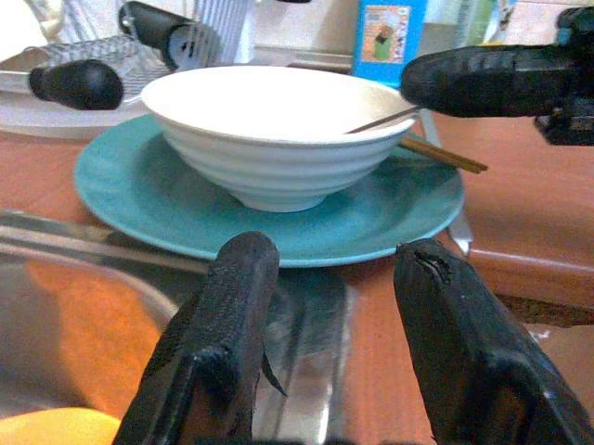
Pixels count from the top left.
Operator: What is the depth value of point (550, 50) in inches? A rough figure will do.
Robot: ~7 in
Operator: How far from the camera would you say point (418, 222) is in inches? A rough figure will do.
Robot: ~8 in
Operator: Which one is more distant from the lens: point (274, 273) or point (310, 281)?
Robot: point (310, 281)
